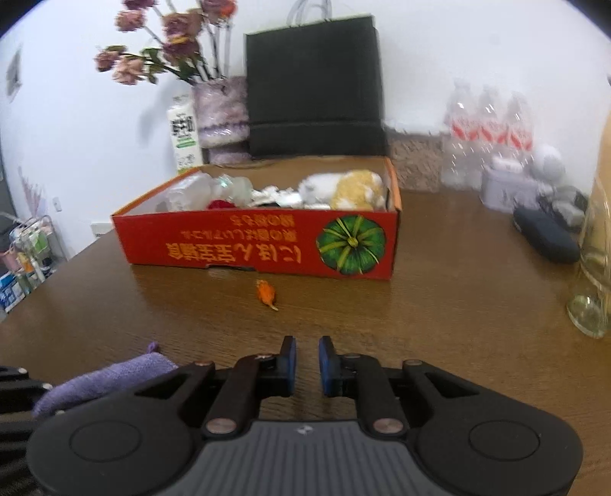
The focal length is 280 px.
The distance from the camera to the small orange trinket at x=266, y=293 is 24.1 centimeters.
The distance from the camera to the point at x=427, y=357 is 18.0 centimeters.
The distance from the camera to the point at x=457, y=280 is 24.7 centimeters.
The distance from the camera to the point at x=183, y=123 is 53.6 centimeters.
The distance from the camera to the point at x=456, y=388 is 7.0 centimeters.
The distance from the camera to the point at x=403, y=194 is 45.2 centimeters.
